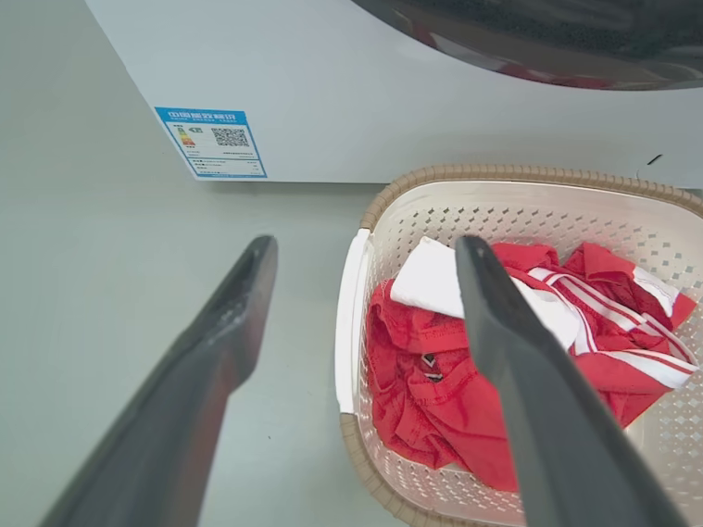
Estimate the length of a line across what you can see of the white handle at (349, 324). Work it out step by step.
True size ≈ 11.8 cm
Edge pixels: (340, 411), (361, 229)
Size in pixels = √((361 − 340)² + (411 − 229)²) = 183 px
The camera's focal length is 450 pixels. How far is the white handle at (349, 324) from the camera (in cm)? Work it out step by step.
Depth = focal length × true size ÷ size in pixels = 450 × 11.8 ÷ 183 = 29.0 cm
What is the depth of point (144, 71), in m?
0.321
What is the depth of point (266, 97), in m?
0.345
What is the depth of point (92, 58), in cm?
54.9
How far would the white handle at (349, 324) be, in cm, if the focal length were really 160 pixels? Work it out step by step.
Depth = focal length × true size ÷ size in pixels = 160 × 11.8 ÷ 183 = 10.3 cm
